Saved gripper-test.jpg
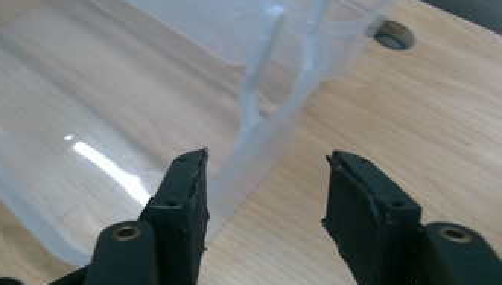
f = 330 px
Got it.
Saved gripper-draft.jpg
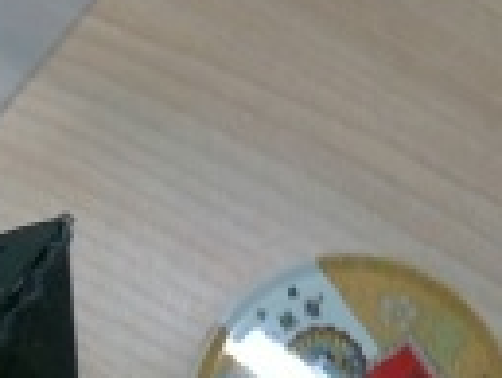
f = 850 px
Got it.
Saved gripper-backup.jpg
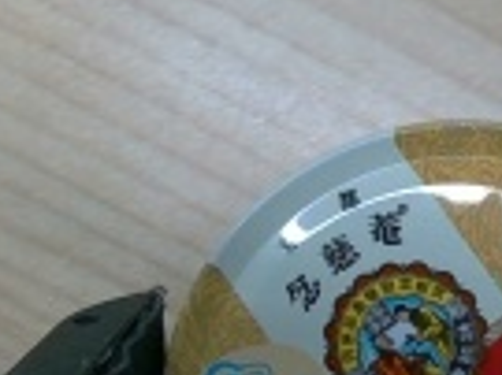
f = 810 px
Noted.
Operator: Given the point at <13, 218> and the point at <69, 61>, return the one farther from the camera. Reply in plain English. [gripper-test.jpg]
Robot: As for the point at <13, 218> and the point at <69, 61>, the farther away is the point at <69, 61>.
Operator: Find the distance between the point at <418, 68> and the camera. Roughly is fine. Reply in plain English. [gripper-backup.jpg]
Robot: Relative to the camera, the point at <418, 68> sits at a depth of 12 cm.
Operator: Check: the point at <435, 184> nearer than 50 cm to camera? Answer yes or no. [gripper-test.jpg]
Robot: Yes.
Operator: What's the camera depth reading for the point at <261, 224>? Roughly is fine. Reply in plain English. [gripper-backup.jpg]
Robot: The distance between the lens and the point at <261, 224> is 8 cm.
